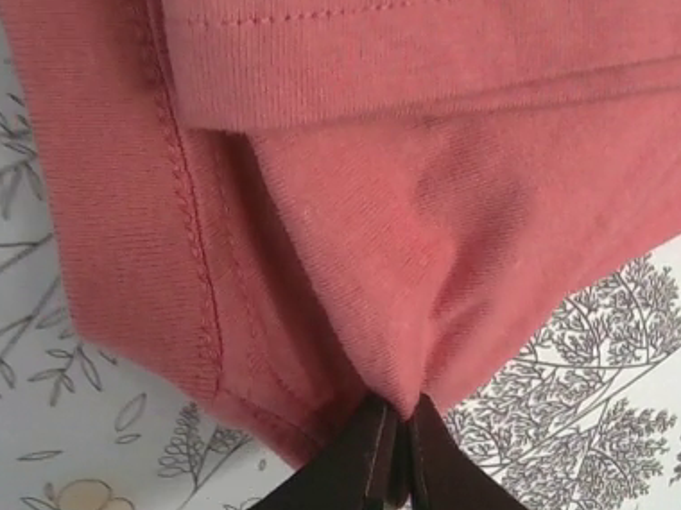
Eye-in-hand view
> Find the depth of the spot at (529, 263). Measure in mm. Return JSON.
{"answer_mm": 140}
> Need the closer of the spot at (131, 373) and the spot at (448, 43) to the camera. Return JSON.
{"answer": "spot at (448, 43)"}
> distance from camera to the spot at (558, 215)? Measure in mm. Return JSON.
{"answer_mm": 139}
